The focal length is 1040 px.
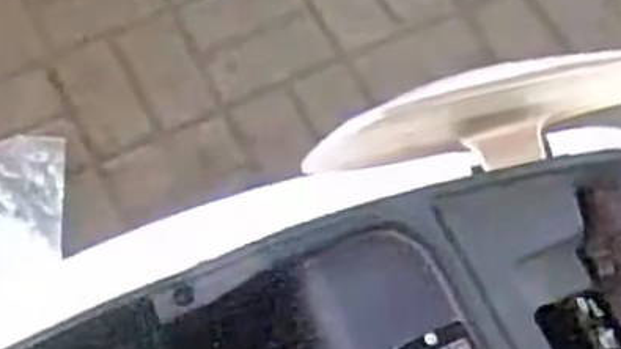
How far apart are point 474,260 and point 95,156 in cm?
104.4

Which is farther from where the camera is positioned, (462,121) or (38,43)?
(38,43)

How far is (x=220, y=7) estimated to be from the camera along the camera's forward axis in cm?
171.2

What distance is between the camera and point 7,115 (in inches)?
63.24

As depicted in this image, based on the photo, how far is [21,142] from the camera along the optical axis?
1528 millimetres

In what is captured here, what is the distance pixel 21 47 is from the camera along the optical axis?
167.3 centimetres

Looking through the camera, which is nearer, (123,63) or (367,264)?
(367,264)

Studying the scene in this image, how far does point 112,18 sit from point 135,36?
0.063m

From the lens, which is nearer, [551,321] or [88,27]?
[551,321]

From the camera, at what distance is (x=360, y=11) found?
1740 mm

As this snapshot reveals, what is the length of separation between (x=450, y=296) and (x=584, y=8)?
4.193 ft

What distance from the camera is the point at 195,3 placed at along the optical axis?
1.721 metres

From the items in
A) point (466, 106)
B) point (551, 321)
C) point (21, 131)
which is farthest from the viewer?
point (21, 131)

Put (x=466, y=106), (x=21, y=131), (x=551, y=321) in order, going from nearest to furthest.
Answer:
(x=551, y=321)
(x=466, y=106)
(x=21, y=131)

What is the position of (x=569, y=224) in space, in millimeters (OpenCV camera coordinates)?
(154, 30, 636)

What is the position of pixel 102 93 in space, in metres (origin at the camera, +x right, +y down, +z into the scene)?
(-0.329, -0.129, 1.634)

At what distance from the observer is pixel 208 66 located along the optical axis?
5.402 ft

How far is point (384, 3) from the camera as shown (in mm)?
1735

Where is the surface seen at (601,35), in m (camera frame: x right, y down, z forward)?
(0.477, -0.229, 1.773)

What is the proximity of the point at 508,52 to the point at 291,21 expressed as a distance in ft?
1.140

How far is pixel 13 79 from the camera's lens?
64.48 inches

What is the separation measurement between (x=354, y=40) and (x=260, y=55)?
0.168 m

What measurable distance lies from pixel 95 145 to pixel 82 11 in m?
0.273
